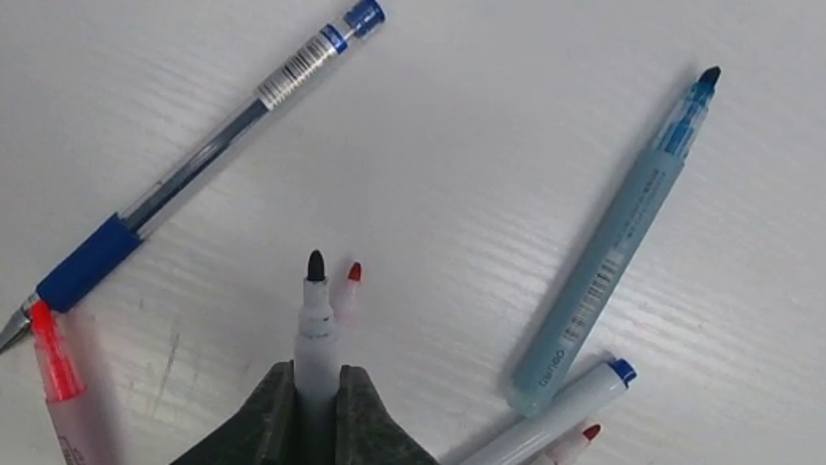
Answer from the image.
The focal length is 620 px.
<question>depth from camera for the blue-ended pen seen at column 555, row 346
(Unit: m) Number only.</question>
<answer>0.173</answer>
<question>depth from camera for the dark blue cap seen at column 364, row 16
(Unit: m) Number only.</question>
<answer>0.151</answer>
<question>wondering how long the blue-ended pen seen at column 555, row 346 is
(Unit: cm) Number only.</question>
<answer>10.6</answer>
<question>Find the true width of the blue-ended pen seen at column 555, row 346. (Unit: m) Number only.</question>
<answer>0.011</answer>
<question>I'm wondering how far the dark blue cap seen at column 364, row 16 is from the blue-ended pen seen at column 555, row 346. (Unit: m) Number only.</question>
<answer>0.100</answer>
